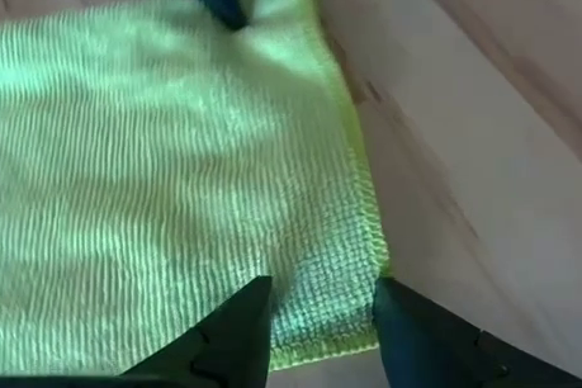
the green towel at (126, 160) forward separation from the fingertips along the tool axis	4cm
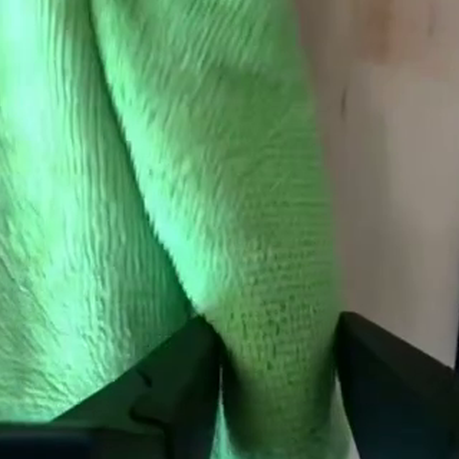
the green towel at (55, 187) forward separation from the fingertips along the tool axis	1cm
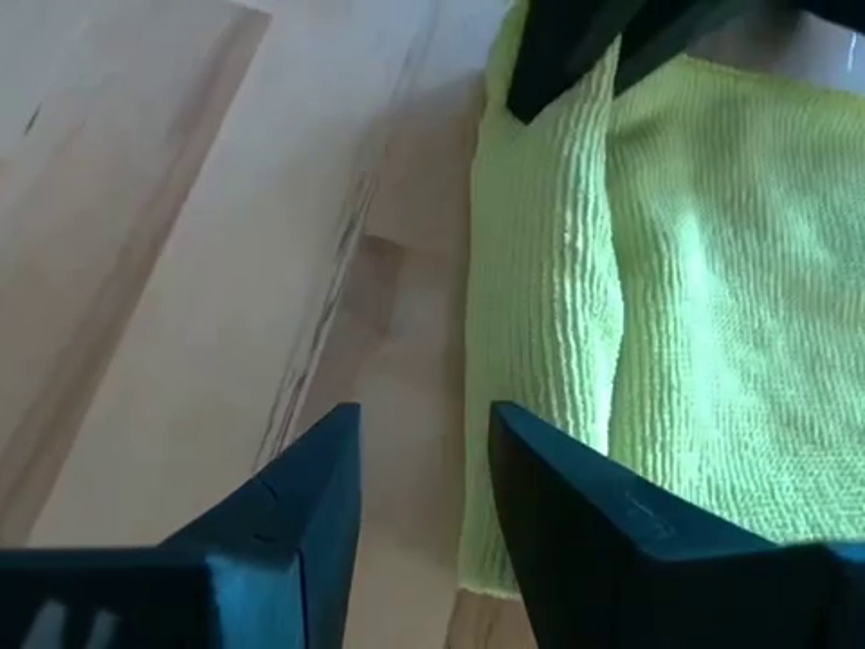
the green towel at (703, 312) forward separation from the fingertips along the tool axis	4cm
